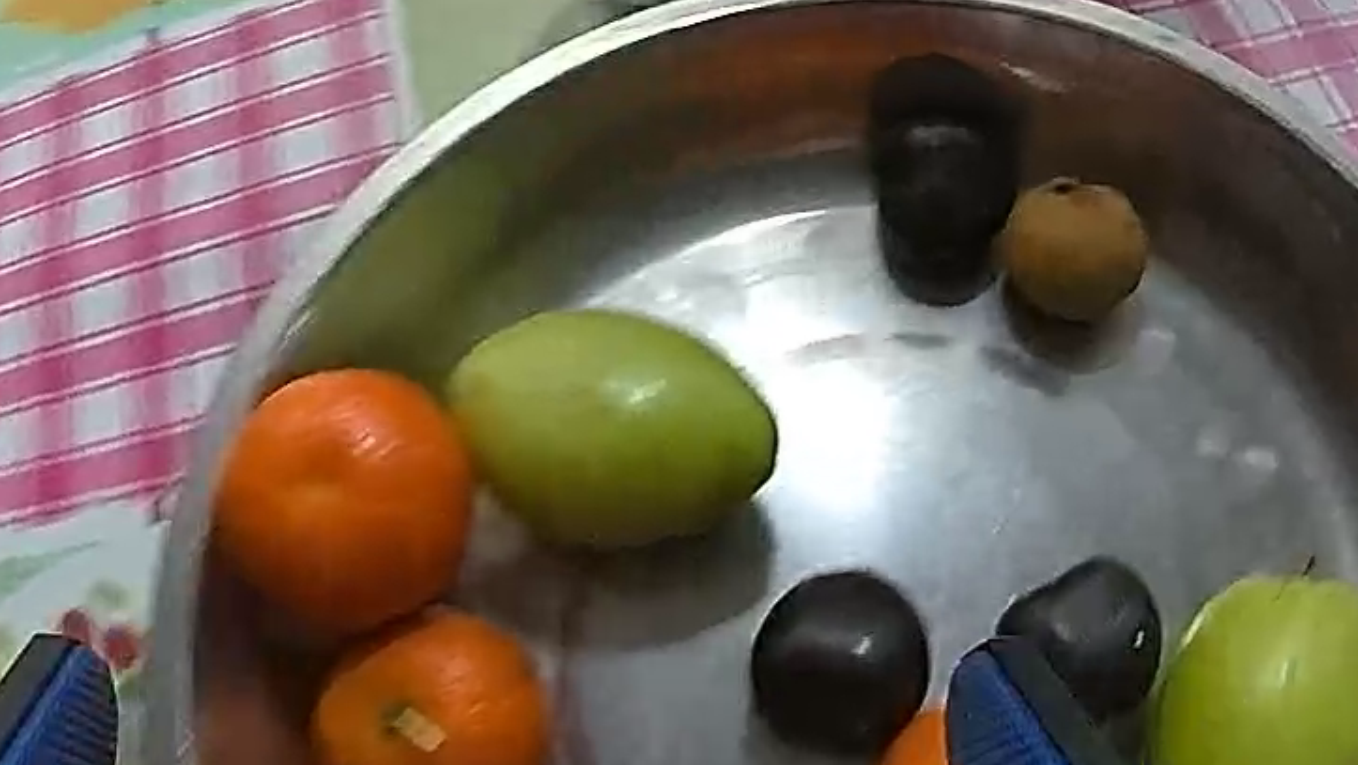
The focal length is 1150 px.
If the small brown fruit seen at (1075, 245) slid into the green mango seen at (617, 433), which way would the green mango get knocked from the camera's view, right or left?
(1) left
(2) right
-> 1
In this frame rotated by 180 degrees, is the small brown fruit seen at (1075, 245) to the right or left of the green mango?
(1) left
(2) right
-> 1
